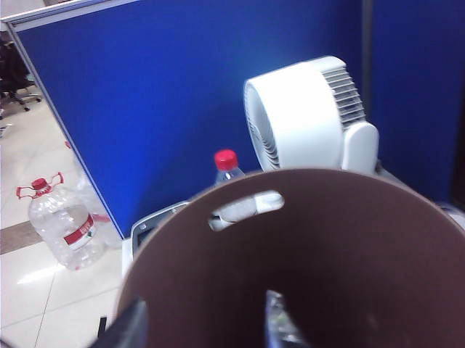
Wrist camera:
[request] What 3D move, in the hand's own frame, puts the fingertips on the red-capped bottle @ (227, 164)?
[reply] It's 0.5 in to the left, 6.5 in down and 14.2 in forward.
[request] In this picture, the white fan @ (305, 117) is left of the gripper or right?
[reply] right
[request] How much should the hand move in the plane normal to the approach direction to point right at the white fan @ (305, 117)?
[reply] To line the gripper up with the white fan @ (305, 117) in its own frame, it should move 3.9 in to the right and 3.8 in down.
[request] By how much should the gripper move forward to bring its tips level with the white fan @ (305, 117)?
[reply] That'd be 15.1 in.
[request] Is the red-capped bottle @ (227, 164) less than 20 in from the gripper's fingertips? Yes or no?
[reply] Yes
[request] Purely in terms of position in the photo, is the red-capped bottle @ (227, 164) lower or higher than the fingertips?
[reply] The red-capped bottle @ (227, 164) is higher in the photo.
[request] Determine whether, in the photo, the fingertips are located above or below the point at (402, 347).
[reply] In the photo, the fingertips are above the point at (402, 347).
